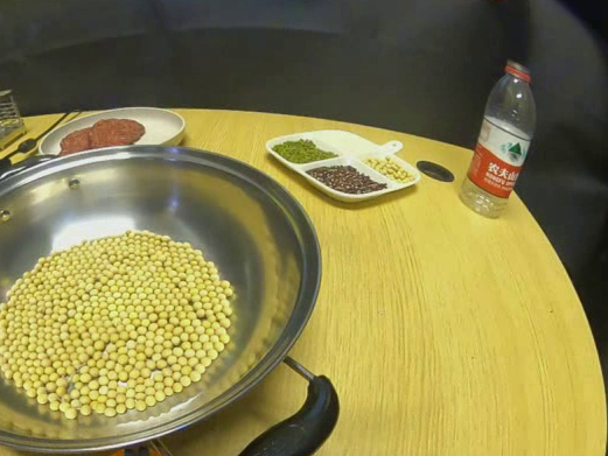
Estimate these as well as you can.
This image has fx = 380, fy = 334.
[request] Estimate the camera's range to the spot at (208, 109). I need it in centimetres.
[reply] 67.9
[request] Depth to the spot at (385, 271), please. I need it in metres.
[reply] 0.331
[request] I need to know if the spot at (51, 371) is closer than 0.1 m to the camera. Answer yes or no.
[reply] no
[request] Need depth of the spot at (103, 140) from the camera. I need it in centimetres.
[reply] 44.9
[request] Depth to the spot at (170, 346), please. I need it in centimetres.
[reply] 20.7
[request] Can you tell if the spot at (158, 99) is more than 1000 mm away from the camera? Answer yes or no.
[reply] no
